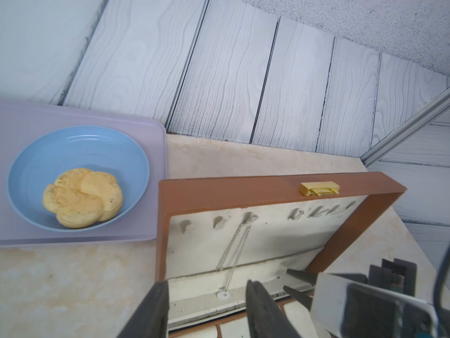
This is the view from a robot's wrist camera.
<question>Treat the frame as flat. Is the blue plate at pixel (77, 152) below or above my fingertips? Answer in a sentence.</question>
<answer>The blue plate at pixel (77, 152) appears above the fingertips in the frame.</answer>
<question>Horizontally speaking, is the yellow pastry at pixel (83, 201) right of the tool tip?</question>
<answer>Nope</answer>
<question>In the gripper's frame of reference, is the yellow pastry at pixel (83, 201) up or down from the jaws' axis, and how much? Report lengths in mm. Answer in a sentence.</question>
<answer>The gripper's vertical error to the yellow pastry at pixel (83, 201), expressed in its own frame, is 57 millimeters down.</answer>
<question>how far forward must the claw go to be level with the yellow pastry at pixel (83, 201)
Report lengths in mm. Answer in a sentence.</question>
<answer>The axial distance from the jaws to the yellow pastry at pixel (83, 201) is 158 millimeters.</answer>
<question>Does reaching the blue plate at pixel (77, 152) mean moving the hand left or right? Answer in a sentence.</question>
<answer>From the hand's current position, the blue plate at pixel (77, 152) is to the left.</answer>
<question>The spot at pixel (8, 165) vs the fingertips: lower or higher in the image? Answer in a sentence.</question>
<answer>In the image, the spot at pixel (8, 165) appears higher than the fingertips.</answer>
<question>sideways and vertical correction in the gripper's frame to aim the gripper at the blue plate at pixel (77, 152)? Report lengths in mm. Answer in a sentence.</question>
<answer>The in-plane displacement from the gripper axis to the blue plate at pixel (77, 152) amounts to 217 millimeters left and 23 millimeters down.</answer>
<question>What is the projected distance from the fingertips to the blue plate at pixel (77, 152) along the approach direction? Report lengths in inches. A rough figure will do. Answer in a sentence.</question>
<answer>To be level with the blue plate at pixel (77, 152), the gripper must still advance 10 inches.</answer>
